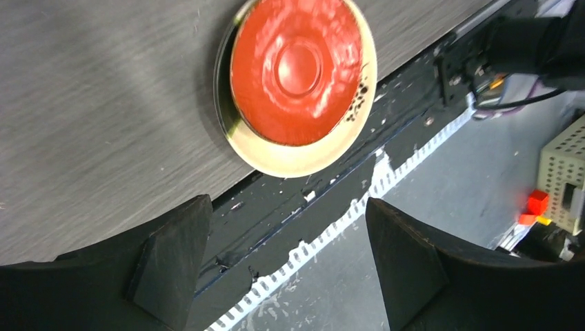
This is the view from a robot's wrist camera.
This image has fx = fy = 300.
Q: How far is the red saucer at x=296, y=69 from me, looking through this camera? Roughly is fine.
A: roughly 9 inches
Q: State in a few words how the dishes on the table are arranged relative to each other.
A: stacked on top of each other
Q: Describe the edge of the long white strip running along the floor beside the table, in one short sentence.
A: The strip has a jagged, tooth-like edge.
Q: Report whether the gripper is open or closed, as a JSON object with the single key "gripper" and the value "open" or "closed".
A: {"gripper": "open"}
